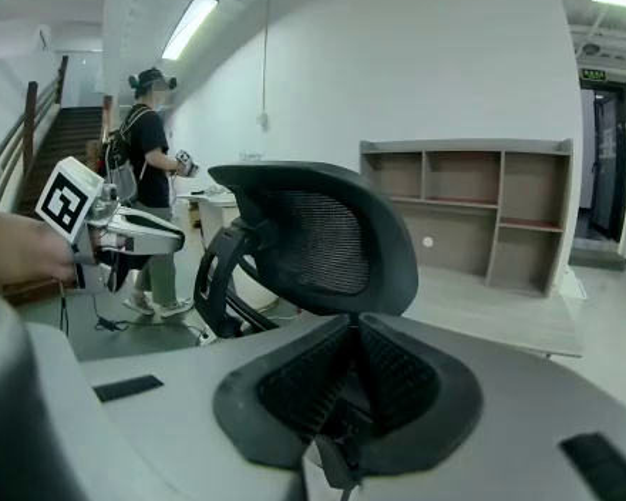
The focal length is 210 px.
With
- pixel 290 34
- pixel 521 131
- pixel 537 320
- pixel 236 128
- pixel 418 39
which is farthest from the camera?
pixel 236 128

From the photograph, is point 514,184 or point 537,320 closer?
point 537,320

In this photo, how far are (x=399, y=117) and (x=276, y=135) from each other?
108.6cm

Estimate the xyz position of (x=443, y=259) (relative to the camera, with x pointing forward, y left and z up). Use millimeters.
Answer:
(901, -606, -61)

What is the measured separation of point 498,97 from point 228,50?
3.04 metres

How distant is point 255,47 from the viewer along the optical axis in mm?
1632

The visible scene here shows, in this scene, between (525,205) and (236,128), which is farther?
(236,128)

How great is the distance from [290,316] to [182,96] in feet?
14.22

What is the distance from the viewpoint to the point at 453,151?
2.458 feet

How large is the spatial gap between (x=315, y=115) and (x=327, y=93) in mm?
187

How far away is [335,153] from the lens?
1314mm

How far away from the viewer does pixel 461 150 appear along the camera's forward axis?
2.320 ft

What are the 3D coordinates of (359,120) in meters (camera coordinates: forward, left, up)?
(1.128, -0.265, 0.789)

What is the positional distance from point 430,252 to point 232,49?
3089 millimetres

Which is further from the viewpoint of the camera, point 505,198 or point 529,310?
point 505,198

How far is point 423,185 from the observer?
2.848 ft

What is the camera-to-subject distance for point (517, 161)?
0.57 meters

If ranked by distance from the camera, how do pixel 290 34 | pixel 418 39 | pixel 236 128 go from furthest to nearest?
pixel 236 128
pixel 290 34
pixel 418 39

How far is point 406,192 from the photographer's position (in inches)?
38.61

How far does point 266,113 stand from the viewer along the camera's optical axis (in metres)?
1.69

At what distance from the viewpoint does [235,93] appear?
1.99 m

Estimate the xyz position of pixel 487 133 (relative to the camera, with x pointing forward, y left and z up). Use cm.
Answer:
(67.5, -77.9, 51.0)

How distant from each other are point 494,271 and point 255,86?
240.9cm
